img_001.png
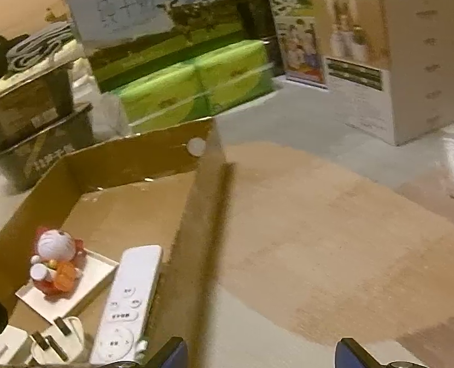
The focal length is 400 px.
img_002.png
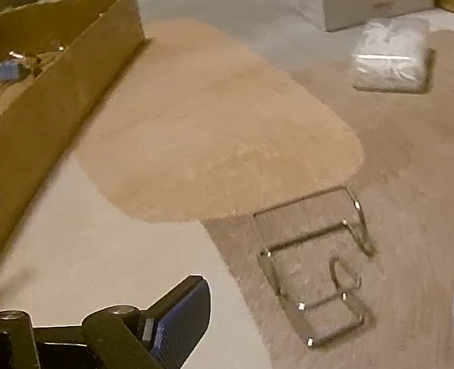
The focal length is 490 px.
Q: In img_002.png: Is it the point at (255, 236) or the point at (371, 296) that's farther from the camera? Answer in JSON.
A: {"result": "point at (255, 236)"}
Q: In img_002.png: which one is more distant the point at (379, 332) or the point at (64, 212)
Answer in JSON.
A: {"result": "point at (64, 212)"}
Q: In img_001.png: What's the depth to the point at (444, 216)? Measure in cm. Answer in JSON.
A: {"result_cm": 31.9}
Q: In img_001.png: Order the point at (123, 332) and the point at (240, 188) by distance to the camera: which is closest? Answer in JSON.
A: {"result": "point at (123, 332)"}
